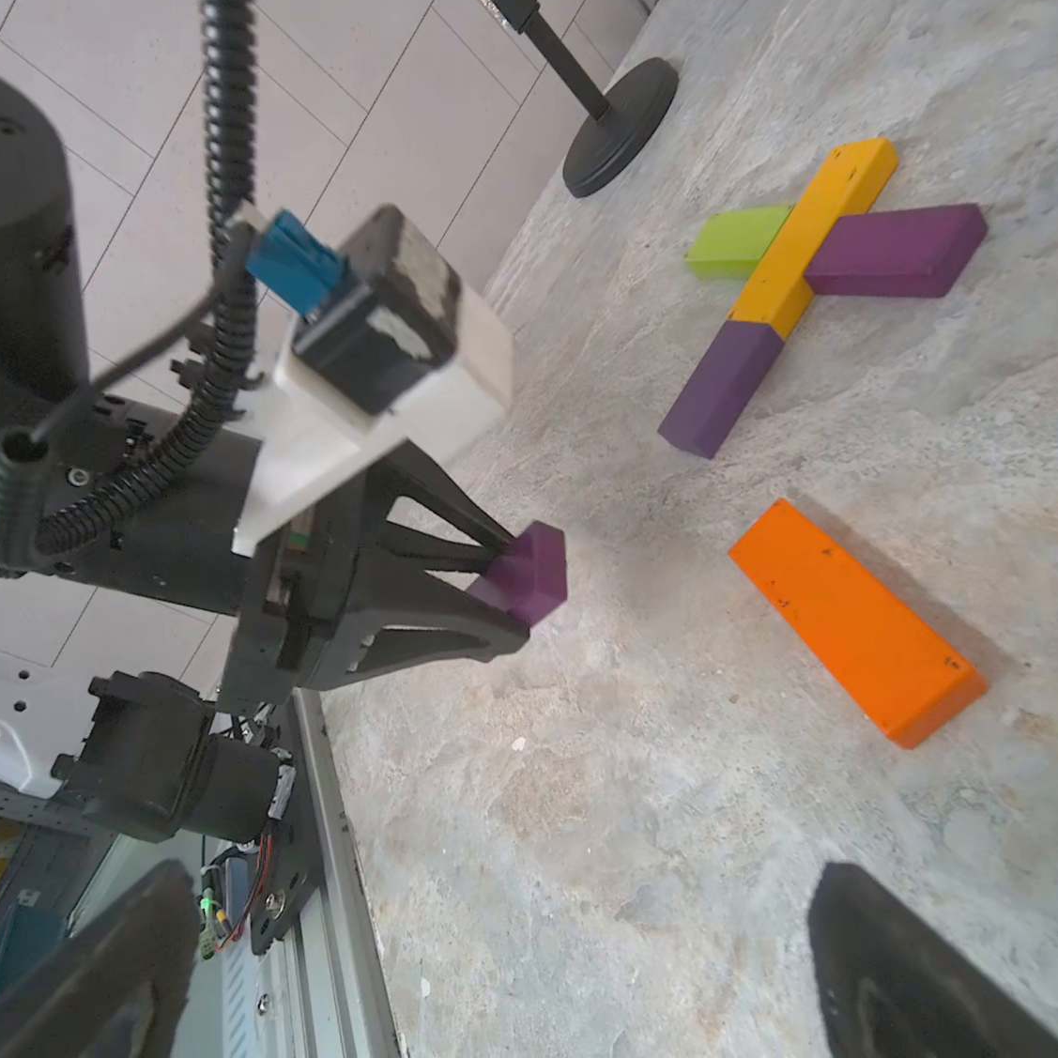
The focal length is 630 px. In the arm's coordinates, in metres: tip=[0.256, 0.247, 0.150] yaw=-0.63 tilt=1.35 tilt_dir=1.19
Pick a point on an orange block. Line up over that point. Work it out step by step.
Orange block: at (902, 672)
Where the gripper would land: (901, 1020)
Offset right in the picture: about 0.038 m
Offset up in the picture: about 0.072 m
Picture right, in the arm's axes = (cos(yaw), sin(yaw)) = (cos(-0.63), sin(-0.63)) = (0.808, -0.589)
Picture up, in the arm's axes = (-sin(yaw), cos(yaw)) = (0.589, 0.808)
Move = offset right * picture right + offset up * picture up = 0.038 * (0.808, -0.589) + 0.072 * (0.589, 0.808) = (0.073, 0.036) m
New position = tip + move = (0.256, 0.247) + (0.073, 0.036) = (0.329, 0.283) m
Distance to move = sqrt(0.073^2 + 0.036^2) = 0.081 m
Lined up before moving (within 0.02 m)? 0.081 >= 0.02, so no
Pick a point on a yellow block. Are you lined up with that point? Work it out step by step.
Yellow block: at (859, 168)
Where the gripper would land: (901, 1020)
Offset right in the picture: about 0.113 m (measured parallel to the ground, though from here the point appears left of the landing spot)
Offset up in the picture: about 0.283 m
Picture right, in the arm's axes = (cos(yaw), sin(yaw)) = (cos(-0.63), sin(-0.63)) = (0.808, -0.589)
Picture up, in the arm's axes = (-sin(yaw), cos(yaw)) = (0.589, 0.808)
Move = offset right * picture right + offset up * picture up = 0.113 * (0.808, -0.589) + 0.283 * (0.589, 0.808) = (0.258, 0.162) m
New position = tip + move = (0.256, 0.247) + (0.258, 0.162) = (0.514, 0.409) m
Distance to move = sqrt(0.258^2 + 0.162^2) = 0.305 m
Lined up (within 0.02 m)? 0.305 >= 0.02, so no
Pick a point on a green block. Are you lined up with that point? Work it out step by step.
Green block: at (733, 242)
Where the gripper would land: (901, 1020)
Offset right in the picture: about 0.054 m (measured parallel to the ground, though from here the point appears left of the landing spot)
Offset up in the picture: about 0.311 m
Picture right, in the arm's axes = (cos(yaw), sin(yaw)) = (cos(-0.63), sin(-0.63)) = (0.808, -0.589)
Picture up, in the arm's axes = (-sin(yaw), cos(yaw)) = (0.589, 0.808)
Move = offset right * picture right + offset up * picture up = 0.054 * (0.808, -0.589) + 0.311 * (0.589, 0.808) = (0.227, 0.219) m
New position = tip + move = (0.256, 0.247) + (0.227, 0.219) = (0.483, 0.466) m
Distance to move = sqrt(0.227^2 + 0.219^2) = 0.315 m
Lined up (within 0.02 m)? 0.315 >= 0.02, so no
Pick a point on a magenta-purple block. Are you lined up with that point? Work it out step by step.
Magenta-purple block: at (521, 582)
Where the gripper would land: (901, 1020)
Offset right in the picture: about -0.064 m
Offset up in the picture: about 0.133 m
Picture right, in the arm's axes = (cos(yaw), sin(yaw)) = (cos(-0.63), sin(-0.63)) = (0.808, -0.589)
Picture up, in the arm's axes = (-sin(yaw), cos(yaw)) = (0.589, 0.808)
Move = offset right * picture right + offset up * picture up = -0.064 * (0.808, -0.589) + 0.133 * (0.589, 0.808) = (0.027, 0.145) m
New position = tip + move = (0.256, 0.247) + (0.027, 0.145) = (0.283, 0.392) m
Distance to move = sqrt(0.027^2 + 0.145^2) = 0.147 m
Lined up (within 0.02 m)? 0.147 >= 0.02, so no
